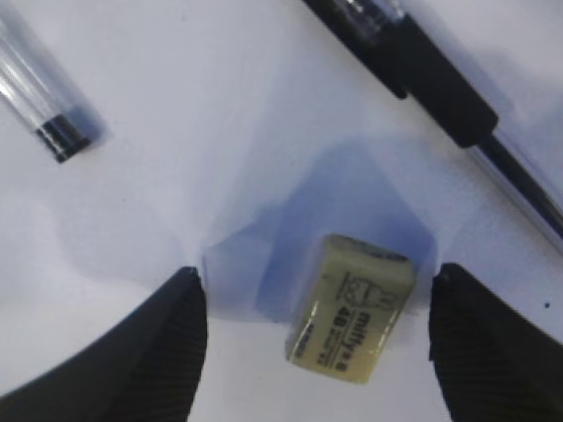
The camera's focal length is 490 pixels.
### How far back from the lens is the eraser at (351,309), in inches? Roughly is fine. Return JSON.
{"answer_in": 5}

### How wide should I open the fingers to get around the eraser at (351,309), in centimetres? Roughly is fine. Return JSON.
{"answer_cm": 2}

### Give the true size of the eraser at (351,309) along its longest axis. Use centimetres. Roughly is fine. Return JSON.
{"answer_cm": 3}

